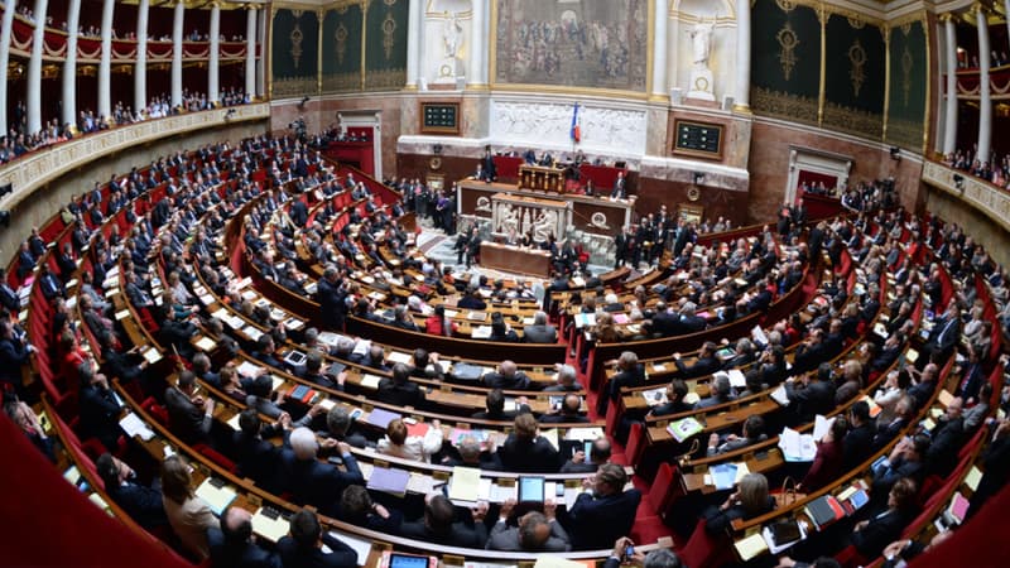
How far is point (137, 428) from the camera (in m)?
6.074
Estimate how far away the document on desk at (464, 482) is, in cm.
568.4
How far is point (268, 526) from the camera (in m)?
4.926
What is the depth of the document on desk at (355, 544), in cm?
481.2
